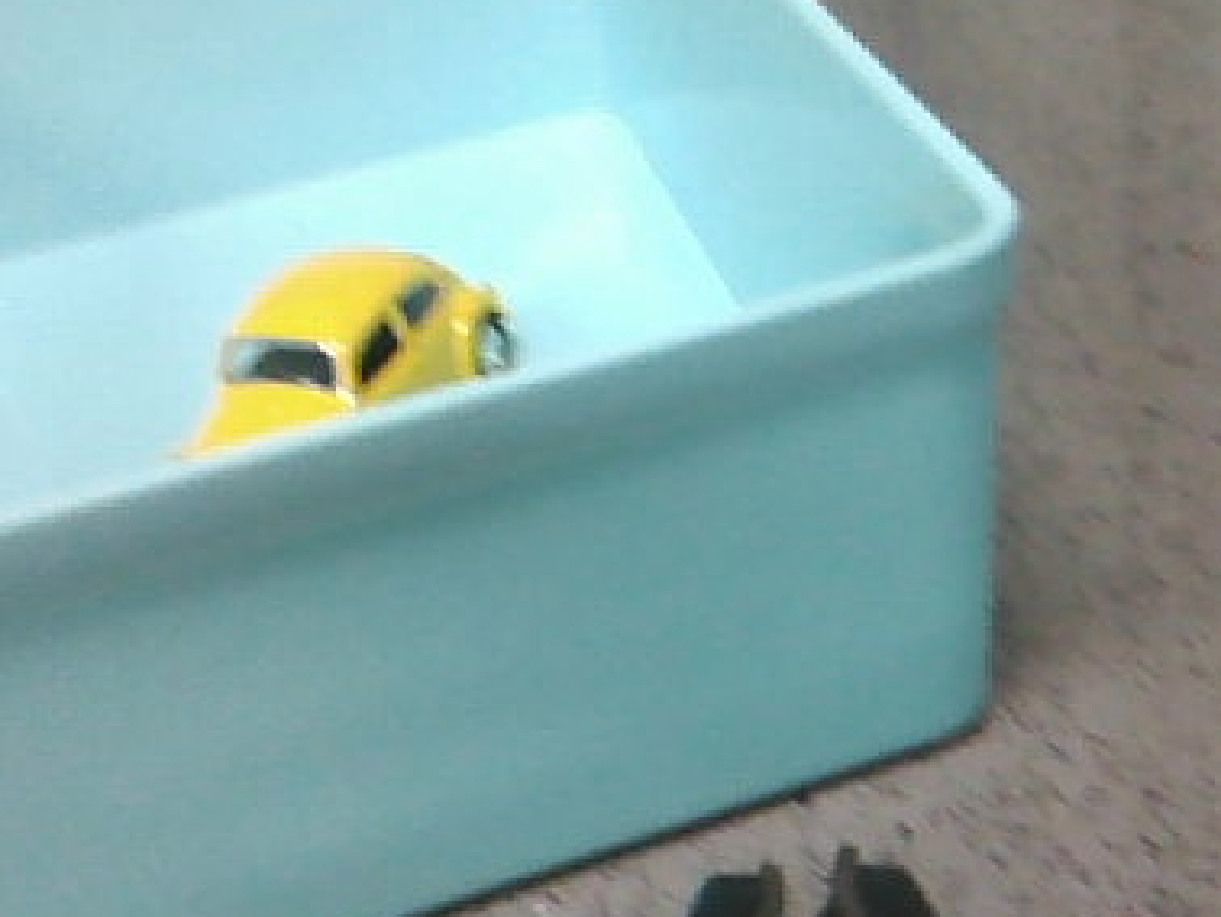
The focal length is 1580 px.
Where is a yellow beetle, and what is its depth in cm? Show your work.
Position in the image: (360, 324)
Opposite edges: (221, 366), (488, 290)
Size in the image = √((488 − 221)² + (366 − 290)²) = 278 px
True size ≈ 6.6 cm
Depth = focal length × true size ÷ size in the image = 1580 × 6.6 ÷ 278 = 37.5 cm
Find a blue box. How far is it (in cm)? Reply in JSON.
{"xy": [137, 724], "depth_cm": 22.8}
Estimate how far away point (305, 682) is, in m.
0.233
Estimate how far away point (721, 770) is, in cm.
27.6
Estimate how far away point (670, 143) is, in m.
0.443
